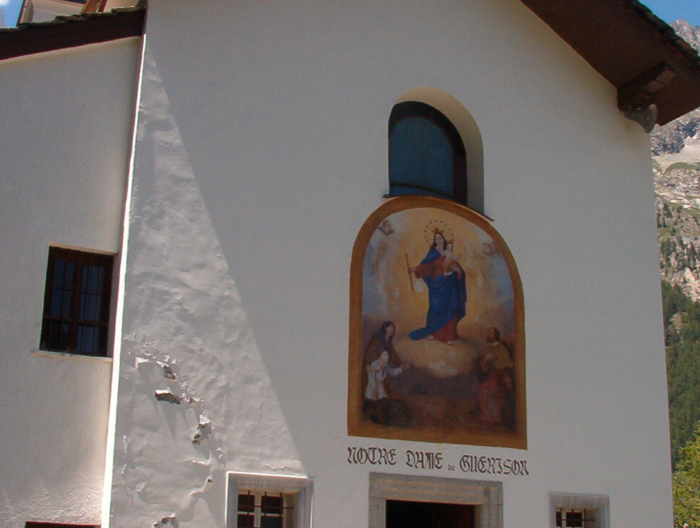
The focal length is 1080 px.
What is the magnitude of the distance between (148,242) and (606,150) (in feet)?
21.7

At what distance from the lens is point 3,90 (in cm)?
1071

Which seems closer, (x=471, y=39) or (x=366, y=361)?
(x=366, y=361)

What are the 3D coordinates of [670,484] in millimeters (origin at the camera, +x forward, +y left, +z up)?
(13329, -3986, -2747)

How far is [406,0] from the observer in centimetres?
1330

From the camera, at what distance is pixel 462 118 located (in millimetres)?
13491

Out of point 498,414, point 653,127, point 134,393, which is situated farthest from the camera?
point 653,127

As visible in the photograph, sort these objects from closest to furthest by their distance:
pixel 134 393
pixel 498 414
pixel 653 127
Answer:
pixel 134 393 < pixel 498 414 < pixel 653 127

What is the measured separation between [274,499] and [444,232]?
3744mm

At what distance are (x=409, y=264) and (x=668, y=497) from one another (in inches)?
177

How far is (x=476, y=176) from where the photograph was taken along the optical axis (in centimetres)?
1336

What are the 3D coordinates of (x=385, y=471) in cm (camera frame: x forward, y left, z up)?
(1142, -38, -219)

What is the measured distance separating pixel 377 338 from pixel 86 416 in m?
3.19

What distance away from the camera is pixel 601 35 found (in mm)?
14077

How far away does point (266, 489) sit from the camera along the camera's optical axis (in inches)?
424

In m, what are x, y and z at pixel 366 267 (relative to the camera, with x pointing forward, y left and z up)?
(11.95, -0.18, -0.04)

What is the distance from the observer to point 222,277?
11.0 m

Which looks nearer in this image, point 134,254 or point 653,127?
point 134,254

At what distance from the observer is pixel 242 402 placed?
10.8 meters

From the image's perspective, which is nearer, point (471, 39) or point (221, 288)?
point (221, 288)

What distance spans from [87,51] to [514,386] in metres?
6.00

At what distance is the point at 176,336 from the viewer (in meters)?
10.6

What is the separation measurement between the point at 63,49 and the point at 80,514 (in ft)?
15.2
